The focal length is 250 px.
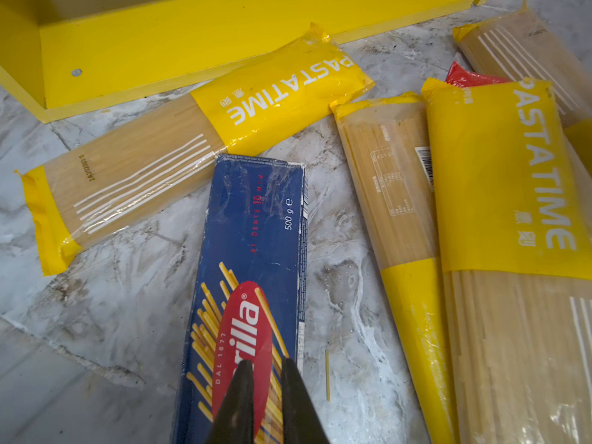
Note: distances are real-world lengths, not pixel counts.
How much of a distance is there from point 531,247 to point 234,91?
23.4 centimetres

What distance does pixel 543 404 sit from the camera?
142mm

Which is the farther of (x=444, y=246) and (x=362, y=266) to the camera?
(x=362, y=266)

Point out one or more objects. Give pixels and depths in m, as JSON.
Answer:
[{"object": "blue spaghetti box", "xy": [253, 230], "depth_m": 0.167}]

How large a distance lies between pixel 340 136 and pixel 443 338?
0.537 feet

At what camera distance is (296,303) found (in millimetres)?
156

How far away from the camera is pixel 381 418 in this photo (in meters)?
0.17

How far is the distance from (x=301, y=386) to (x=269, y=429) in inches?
3.02

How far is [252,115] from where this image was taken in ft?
0.68

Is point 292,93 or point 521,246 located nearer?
point 521,246

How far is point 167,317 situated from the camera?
6.82 inches

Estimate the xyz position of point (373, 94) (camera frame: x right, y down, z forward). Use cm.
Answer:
(7.8, -12.2, 27.4)

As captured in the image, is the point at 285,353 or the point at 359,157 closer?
the point at 285,353

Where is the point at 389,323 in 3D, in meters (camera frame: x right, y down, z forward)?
(0.069, 0.072, 0.193)

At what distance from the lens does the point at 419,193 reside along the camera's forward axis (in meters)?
0.21

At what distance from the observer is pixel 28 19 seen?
231mm

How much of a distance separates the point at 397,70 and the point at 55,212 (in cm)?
34.1

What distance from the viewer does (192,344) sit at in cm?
14.1
